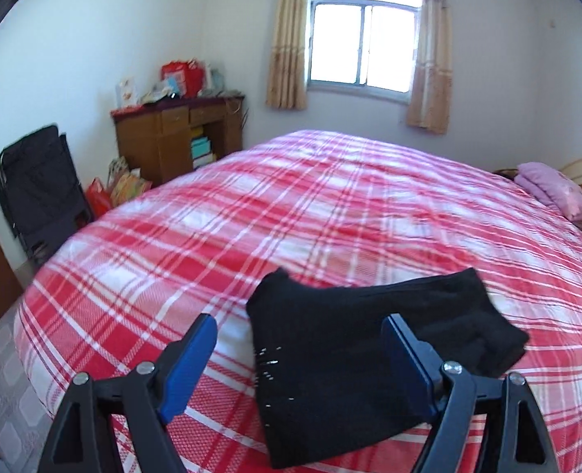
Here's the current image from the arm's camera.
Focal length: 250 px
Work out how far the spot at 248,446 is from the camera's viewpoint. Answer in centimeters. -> 13.4
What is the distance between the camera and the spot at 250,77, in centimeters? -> 210.4
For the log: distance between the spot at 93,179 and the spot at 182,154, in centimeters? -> 74.5
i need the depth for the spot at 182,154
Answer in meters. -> 1.669
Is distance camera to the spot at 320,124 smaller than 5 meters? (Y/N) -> Y
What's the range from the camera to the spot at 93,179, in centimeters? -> 141.6
